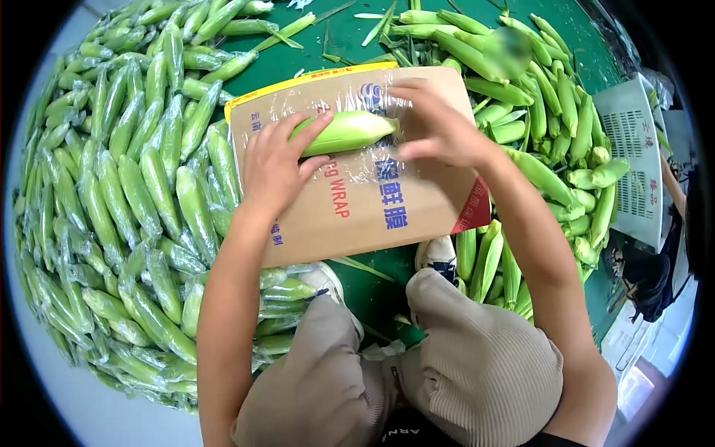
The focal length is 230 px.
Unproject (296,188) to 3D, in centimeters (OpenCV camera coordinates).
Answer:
(-8.0, -4.8, 30.5)

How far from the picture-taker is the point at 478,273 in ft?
1.66

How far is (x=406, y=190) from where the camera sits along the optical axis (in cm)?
35.6

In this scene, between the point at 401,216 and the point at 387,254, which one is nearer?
the point at 401,216

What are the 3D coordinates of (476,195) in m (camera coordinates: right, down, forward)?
(0.208, -0.049, 0.353)

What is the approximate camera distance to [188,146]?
41.8 centimetres

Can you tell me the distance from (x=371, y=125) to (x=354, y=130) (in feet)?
0.08

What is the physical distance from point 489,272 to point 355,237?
1.180ft

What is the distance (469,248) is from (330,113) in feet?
1.43

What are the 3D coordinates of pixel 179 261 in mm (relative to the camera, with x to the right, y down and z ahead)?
(-368, 79, 372)

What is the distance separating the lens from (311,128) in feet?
0.92

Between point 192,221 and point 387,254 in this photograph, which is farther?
point 387,254

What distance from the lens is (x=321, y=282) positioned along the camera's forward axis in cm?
54.4

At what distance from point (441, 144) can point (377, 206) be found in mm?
143

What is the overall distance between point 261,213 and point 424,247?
0.40 metres

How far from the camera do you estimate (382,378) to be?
1.179 ft

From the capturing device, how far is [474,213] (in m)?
0.36

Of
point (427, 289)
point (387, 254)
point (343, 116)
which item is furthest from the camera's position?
point (387, 254)

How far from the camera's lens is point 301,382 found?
0.20 meters

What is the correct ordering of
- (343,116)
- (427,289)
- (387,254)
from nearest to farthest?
(343,116) < (427,289) < (387,254)

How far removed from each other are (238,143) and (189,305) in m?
0.31

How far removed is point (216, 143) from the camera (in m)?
0.44
